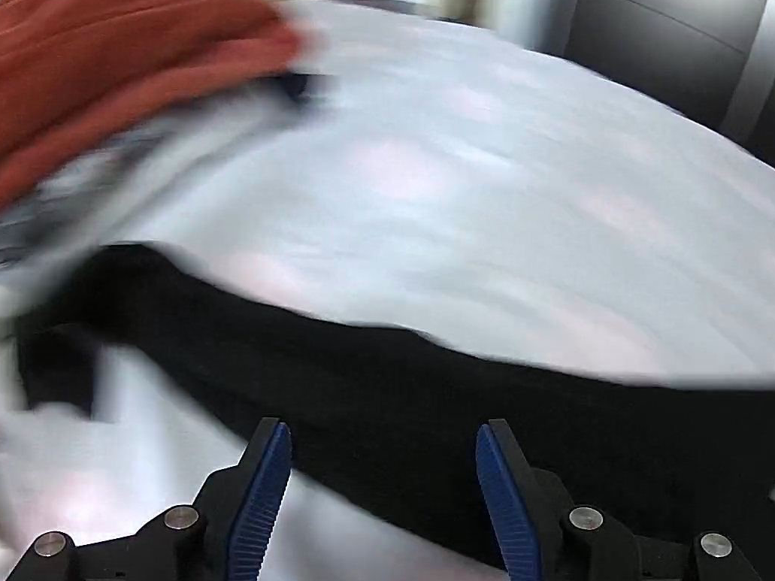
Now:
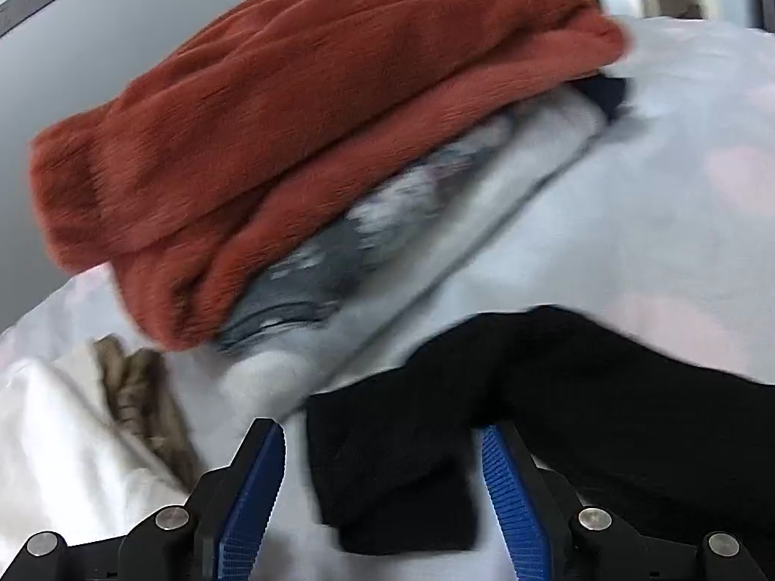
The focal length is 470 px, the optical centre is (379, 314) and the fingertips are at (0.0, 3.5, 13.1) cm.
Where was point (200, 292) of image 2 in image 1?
out of view
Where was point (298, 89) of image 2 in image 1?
[20, 90]
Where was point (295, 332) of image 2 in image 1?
[3, 271]
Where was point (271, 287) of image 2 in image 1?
out of view
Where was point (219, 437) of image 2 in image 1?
out of view
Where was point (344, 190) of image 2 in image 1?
[45, 167]
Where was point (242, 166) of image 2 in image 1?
out of view
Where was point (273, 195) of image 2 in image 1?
out of view
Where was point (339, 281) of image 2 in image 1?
[35, 233]
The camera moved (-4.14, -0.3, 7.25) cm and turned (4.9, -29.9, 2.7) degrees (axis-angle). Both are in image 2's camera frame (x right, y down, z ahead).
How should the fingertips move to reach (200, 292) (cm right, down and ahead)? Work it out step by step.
In image 1: out of view, so can't triangulate
Depth by eye ≈ 17.4 cm
Right of the camera ≈ -7.0 cm
Down from the camera ≈ -0.9 cm
Offset = (right, down, depth) - fingertips = (-7.0, -0.9, 17.4) - (0.0, 3.5, 13.1) = (-7.0, -4.4, 4.3) cm
Is that point where the fingertips would close? no
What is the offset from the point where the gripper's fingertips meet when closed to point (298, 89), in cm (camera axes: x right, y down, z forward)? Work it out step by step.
In image 1: (20, 90)
Lens distortion: too large to triangulate
Depth by eye ≈ 17.4 cm
Right of the camera ≈ -3.3 cm
Down from the camera ≈ -9.2 cm
Offset = (right, down, depth) - fingertips = (-3.3, -9.2, 17.4) - (0.0, 3.5, 13.1) = (-3.3, -12.7, 4.3) cm
Is that point where the fingertips would close? no
